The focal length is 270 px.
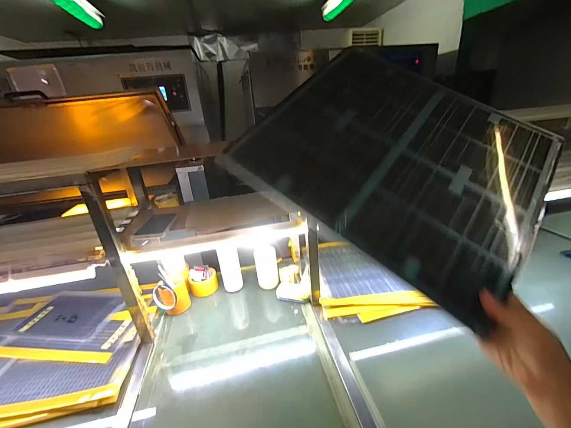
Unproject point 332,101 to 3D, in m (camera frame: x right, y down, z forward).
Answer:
(0.086, -0.206, 0.490)

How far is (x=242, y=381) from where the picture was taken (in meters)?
0.62

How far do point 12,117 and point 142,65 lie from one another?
82.7cm

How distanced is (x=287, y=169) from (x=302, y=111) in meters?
0.12

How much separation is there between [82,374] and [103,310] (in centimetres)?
24.9

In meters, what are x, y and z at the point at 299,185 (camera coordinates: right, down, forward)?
(0.022, -0.045, 0.421)

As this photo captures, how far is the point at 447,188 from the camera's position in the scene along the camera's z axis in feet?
1.36

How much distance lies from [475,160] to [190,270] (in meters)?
0.85

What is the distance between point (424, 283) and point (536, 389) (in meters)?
0.15

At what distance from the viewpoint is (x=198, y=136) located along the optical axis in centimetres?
207.6

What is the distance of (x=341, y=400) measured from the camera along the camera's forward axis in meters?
0.57

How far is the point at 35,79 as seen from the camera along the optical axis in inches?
77.95

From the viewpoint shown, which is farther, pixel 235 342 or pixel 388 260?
pixel 235 342

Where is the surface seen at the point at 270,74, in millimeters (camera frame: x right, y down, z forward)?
(-123, -1115, 2144)

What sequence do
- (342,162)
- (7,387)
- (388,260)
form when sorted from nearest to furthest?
(388,260)
(342,162)
(7,387)

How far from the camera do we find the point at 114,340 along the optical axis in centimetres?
73.8

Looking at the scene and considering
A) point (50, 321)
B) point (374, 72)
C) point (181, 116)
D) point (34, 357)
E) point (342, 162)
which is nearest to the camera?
point (342, 162)

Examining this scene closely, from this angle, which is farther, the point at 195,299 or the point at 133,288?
the point at 195,299

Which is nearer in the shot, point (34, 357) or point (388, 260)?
point (388, 260)

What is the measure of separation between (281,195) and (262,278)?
57.6 cm

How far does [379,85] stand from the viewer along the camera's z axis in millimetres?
524

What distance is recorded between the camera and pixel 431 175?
42.3 cm

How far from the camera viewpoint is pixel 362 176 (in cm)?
41.6
